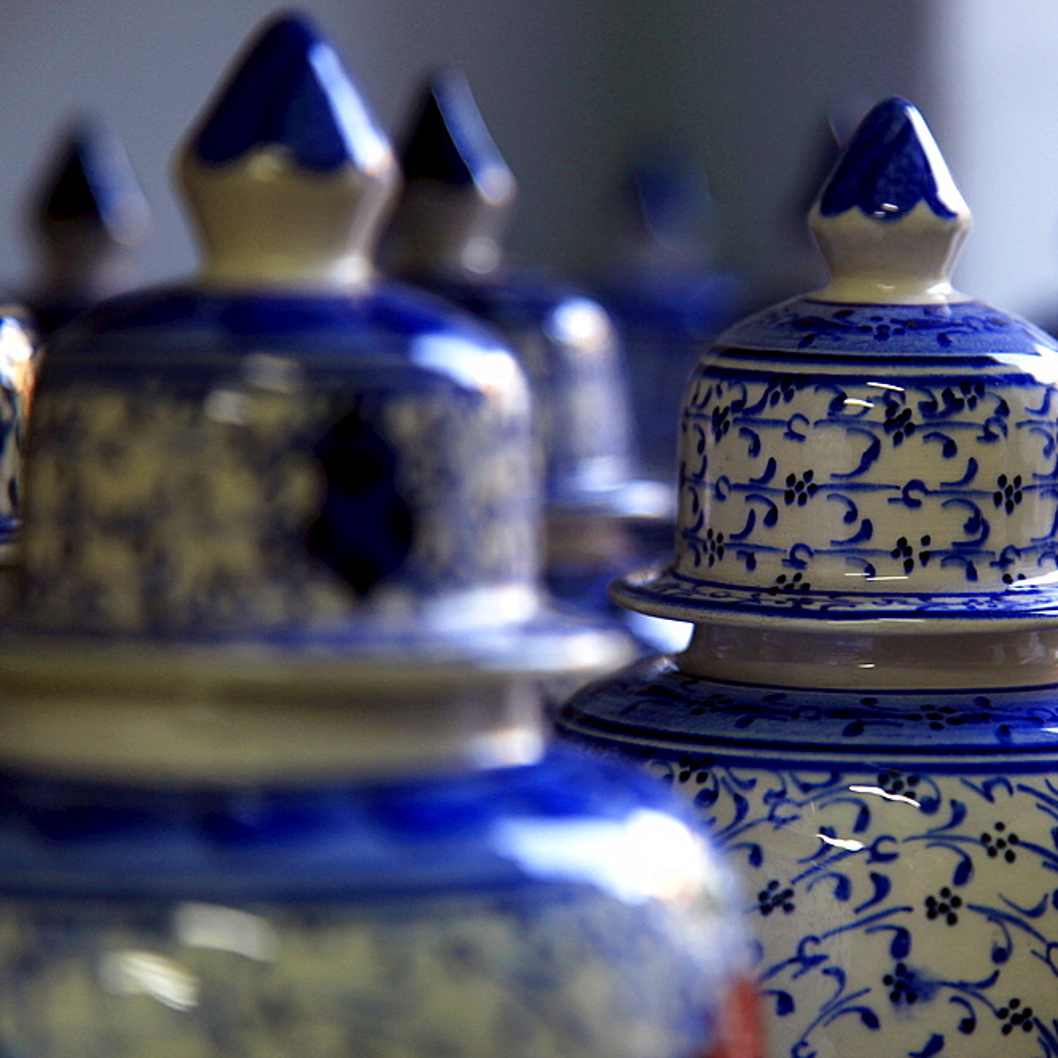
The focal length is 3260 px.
For my lab report, what is the width of the vase lid @ (282, 415)?
A: 4.6 in
B: 3.3 in
A
Is the blue finial @ (292, 104)'s width under 0.55 in?
A: No
B: Yes
A
From the camera, how far is the vase lid @ (282, 415)?
A: 49.9 in
B: 23.5 in
B
What's the depth to the cone-shaped knob @ (287, 166)?
A: 42.8 in
B: 24.1 in
C: 76.2 in
B
width of the cone-shaped knob @ (287, 166)?
A: 1.0 in
B: 2.5 in
C: 0.6 in
D: 1.6 in
D
